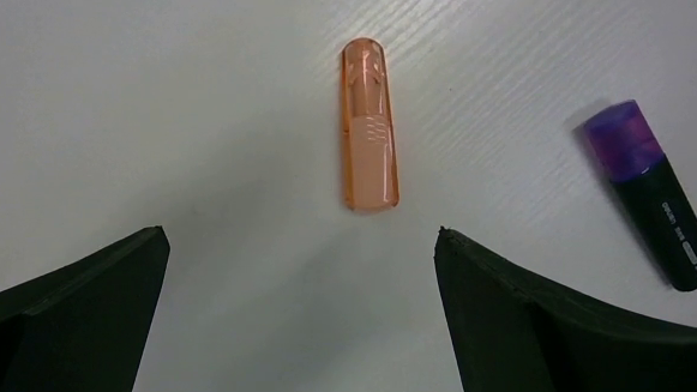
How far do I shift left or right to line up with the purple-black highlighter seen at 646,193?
Right by 0.168 m
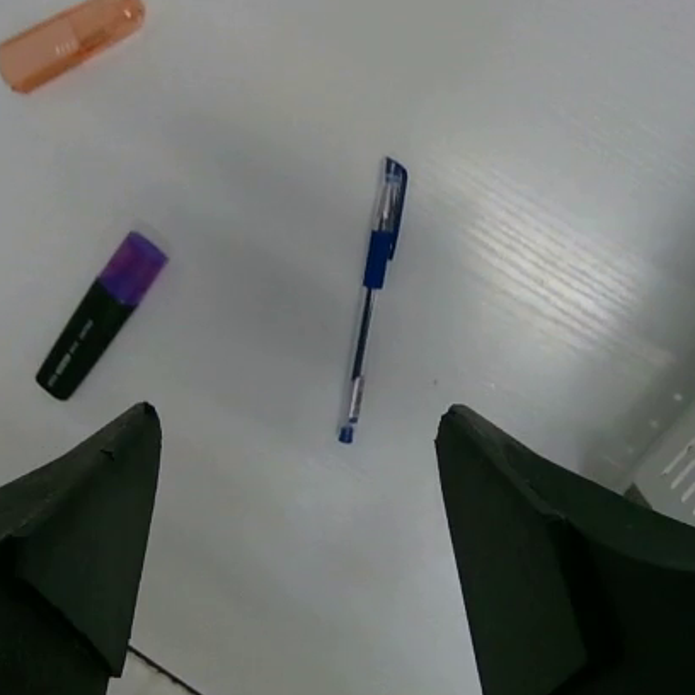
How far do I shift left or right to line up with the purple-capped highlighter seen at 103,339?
Left by 0.110 m
